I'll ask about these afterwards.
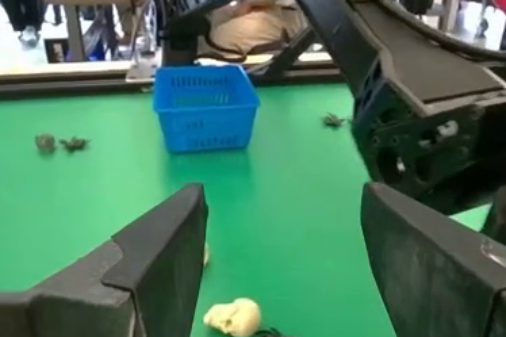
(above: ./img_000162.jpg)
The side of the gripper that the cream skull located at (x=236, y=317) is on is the left.
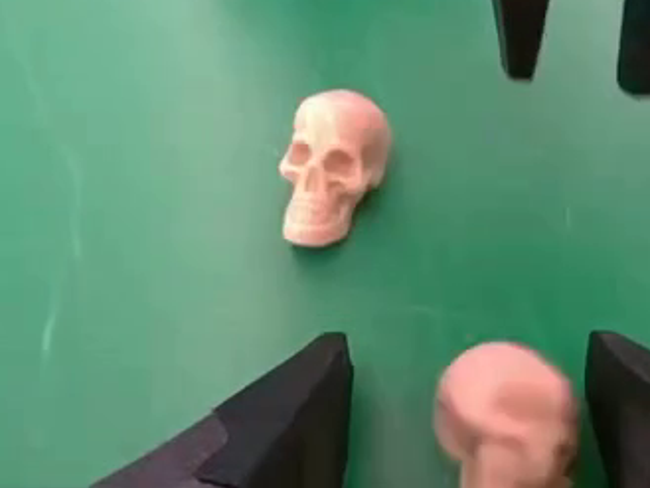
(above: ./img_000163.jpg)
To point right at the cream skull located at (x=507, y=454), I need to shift 0.5 centimeters right and 0.7 centimeters down.
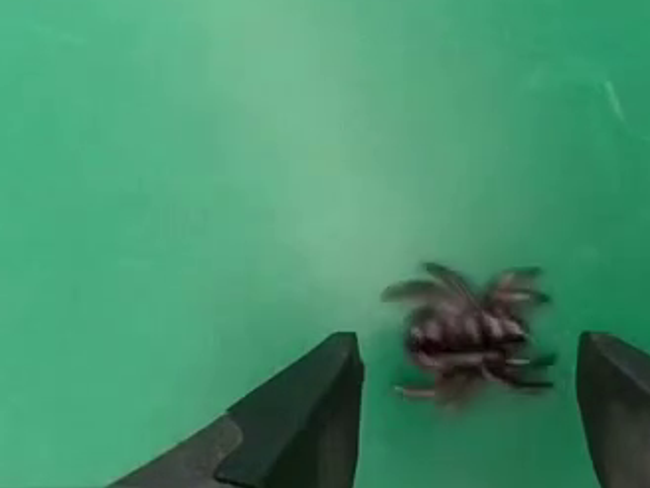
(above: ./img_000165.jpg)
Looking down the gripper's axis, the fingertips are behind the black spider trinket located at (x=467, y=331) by 0.8 centimeters.
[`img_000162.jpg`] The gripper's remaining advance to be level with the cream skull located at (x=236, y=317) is 11.7 centimeters.
